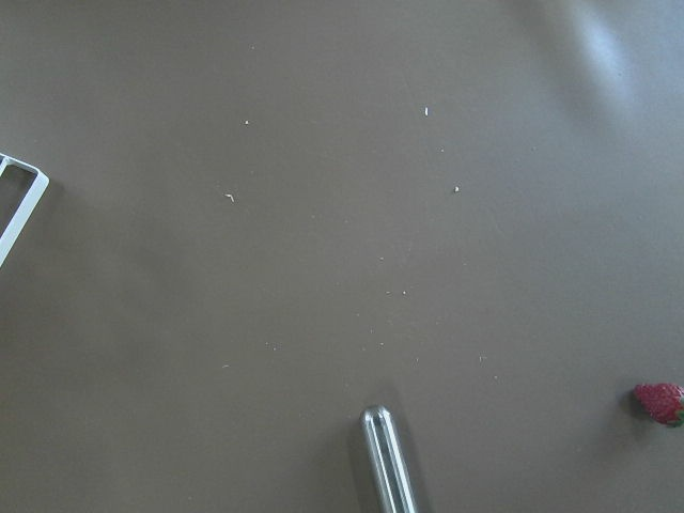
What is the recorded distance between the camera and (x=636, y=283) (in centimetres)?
40.0

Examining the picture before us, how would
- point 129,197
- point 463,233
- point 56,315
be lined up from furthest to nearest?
point 463,233
point 129,197
point 56,315

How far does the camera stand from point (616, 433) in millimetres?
367

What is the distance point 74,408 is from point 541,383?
1.066 feet

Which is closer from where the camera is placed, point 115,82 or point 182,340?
point 182,340

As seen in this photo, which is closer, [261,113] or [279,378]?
[279,378]

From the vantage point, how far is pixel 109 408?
0.325 m

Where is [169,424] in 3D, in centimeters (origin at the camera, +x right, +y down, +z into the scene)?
(-11.4, 10.9, 32.7)

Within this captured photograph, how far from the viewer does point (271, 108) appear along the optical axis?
39.2 centimetres

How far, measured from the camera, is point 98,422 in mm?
322

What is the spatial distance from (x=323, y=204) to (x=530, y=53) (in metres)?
0.237

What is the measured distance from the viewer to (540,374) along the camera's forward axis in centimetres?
37.0

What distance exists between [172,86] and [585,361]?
1.249 feet

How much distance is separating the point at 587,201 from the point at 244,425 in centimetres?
32.2

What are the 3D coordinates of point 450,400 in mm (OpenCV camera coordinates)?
(77, 101, 356)

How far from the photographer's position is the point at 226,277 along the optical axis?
13.98 inches

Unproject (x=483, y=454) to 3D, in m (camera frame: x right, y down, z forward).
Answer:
(0.099, 0.138, 0.350)

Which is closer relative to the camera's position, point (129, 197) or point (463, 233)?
point (129, 197)

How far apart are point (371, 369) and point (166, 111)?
247mm

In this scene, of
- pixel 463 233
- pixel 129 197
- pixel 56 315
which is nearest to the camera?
pixel 56 315

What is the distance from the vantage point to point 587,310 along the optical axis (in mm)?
388

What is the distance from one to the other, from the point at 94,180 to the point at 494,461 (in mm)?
349

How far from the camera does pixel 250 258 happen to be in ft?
1.184
